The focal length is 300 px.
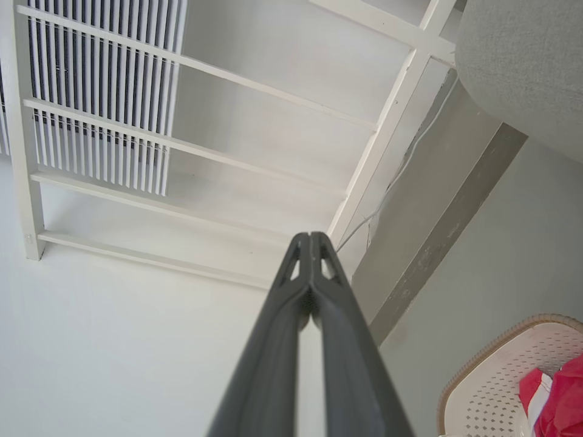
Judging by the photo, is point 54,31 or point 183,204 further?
point 183,204

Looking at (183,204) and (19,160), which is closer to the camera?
(19,160)

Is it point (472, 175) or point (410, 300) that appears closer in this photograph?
point (472, 175)

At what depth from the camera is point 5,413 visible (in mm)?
752

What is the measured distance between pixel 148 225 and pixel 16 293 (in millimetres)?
397

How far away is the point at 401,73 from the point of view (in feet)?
2.155

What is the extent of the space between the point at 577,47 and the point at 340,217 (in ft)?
2.162

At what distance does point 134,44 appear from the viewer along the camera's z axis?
63.5cm

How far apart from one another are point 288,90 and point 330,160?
266 millimetres

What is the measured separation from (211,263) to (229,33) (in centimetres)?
69.4

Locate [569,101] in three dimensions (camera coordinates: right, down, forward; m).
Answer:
(0.198, -0.083, 0.196)

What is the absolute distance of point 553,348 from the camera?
0.359 m

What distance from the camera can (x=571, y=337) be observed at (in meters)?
0.332

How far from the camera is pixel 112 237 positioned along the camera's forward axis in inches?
36.44

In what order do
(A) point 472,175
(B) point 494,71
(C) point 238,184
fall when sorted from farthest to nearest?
(C) point 238,184
(A) point 472,175
(B) point 494,71

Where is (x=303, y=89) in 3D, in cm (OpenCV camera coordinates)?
(3.9, -39.4, 89.7)

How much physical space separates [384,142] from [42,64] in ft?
2.719

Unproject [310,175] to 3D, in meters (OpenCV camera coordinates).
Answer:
(0.069, -0.150, 1.039)

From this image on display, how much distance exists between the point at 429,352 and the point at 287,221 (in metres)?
0.626

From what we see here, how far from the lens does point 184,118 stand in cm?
94.3

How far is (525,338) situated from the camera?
36.5 cm

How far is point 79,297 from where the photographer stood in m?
0.871

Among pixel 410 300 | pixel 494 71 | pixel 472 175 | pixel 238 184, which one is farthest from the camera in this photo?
pixel 238 184
